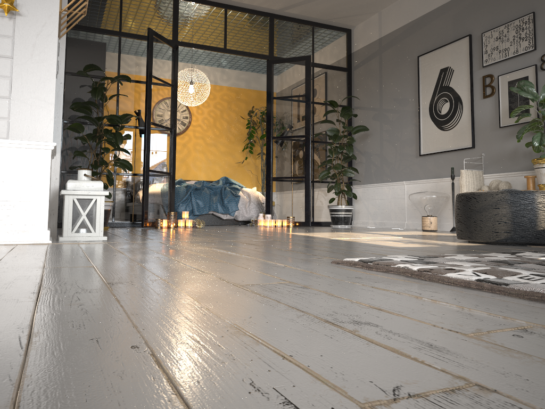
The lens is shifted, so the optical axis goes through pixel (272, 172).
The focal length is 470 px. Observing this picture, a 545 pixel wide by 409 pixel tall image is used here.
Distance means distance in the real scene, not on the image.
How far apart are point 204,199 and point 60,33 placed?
356 centimetres

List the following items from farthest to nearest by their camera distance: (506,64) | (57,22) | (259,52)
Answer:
(259,52)
(506,64)
(57,22)

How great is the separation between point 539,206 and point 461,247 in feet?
1.88

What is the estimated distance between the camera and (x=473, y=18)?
5065 millimetres

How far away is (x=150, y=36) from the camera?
5.46 m

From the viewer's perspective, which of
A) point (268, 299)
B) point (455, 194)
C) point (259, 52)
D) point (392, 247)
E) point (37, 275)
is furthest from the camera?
point (259, 52)

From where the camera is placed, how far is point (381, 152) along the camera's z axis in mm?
6406

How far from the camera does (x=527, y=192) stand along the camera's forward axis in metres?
2.87

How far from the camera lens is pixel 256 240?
315 centimetres

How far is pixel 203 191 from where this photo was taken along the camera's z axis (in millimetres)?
6604

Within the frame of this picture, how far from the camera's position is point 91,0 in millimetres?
5657

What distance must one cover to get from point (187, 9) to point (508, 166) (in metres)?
4.28

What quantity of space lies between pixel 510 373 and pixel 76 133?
5.58m

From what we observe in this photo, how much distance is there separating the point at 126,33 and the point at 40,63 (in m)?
3.19

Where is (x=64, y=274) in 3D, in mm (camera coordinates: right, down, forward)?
(-631, 309, 1426)

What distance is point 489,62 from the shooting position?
15.8ft

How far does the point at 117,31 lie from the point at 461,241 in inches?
181

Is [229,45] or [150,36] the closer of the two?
[150,36]

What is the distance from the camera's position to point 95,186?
3.10 m

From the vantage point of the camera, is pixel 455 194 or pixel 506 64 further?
pixel 455 194

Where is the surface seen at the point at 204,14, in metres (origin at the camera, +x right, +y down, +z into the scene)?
(-0.91, -2.10, 6.24)

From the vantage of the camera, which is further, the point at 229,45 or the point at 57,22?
the point at 229,45

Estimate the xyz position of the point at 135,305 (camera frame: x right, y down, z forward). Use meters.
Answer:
(-0.28, 0.27, 0.97)
